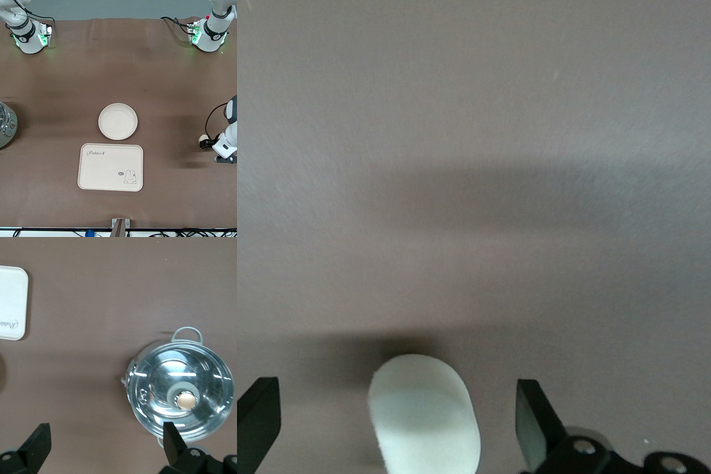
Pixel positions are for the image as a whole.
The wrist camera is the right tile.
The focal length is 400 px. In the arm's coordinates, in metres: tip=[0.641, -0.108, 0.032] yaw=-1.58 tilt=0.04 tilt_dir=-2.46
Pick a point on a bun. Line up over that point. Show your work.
Bun: at (425, 423)
Where the gripper would land: (398, 389)
Gap right in the image ≈ 0.011 m
Gap up in the image ≈ -0.011 m
Image right, in the arm's axes = (cos(yaw), sin(yaw)) = (cos(-1.58), sin(-1.58)) = (-0.009, -1.000)
Image up, in the arm's axes = (-sin(yaw), cos(yaw)) = (1.000, -0.009)
Move = gap right × image right + gap up × image up = 0.011 × (-0.009, -1.000) + (-0.011) × (1.000, -0.009) = (-0.011, -0.011) m
Goal = tip + move = (0.641, -0.108) + (-0.011, -0.011) = (0.630, -0.119) m
Distance to move = √((-0.011)² + (-0.011)²) = 0.016 m
Lined up to begin with (within 0.02 m)? 0.016 < 0.02, so yes
